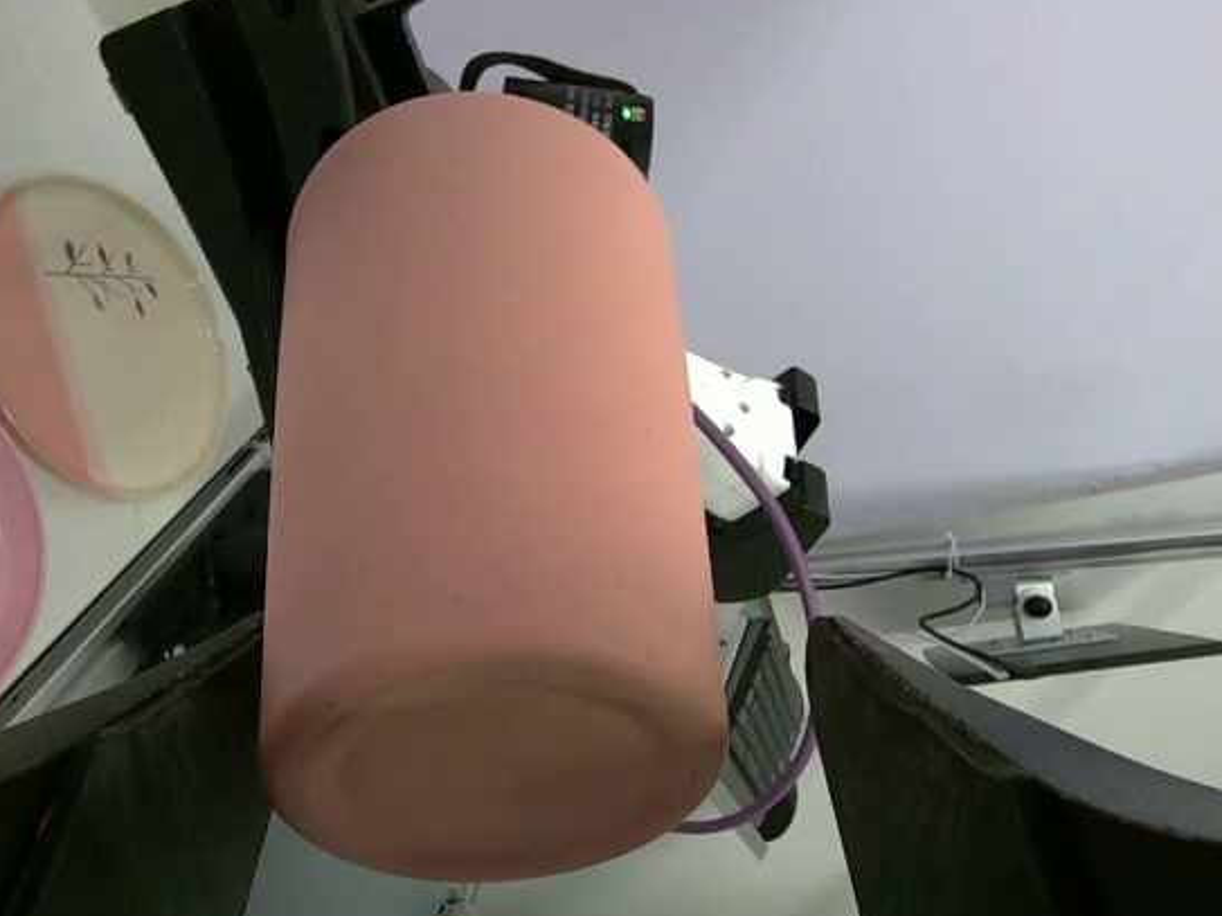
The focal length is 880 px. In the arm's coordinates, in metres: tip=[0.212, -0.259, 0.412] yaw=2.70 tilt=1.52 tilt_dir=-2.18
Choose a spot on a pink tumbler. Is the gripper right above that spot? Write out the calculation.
Pink tumbler: at (493, 703)
Spot straight below the gripper: left of the image
Error right in the image ≈ -0.042 m, ignoring height (the point only appears right of the landing spot because of the viewpoint)
Error up in the image ≈ -0.028 m
Image right, in the arm's axes = (cos(yaw), sin(yaw)) = (cos(2.70), sin(2.70)) = (-0.904, 0.427)
Image up, in the arm's axes = (-sin(yaw), cos(yaw)) = (-0.427, -0.904)
Move = error right × image right + error up × image up = -0.042 × (-0.904, 0.427) + (-0.028) × (-0.427, -0.904) = (0.050, 0.007) m
New position = tip + move = (0.212, -0.259) + (0.050, 0.007) = (0.262, -0.252) m
Distance to move = √(0.050² + 0.007²) = 0.050 m
Lined up (within 0.02 m)? 0.050 ≥ 0.02, so no
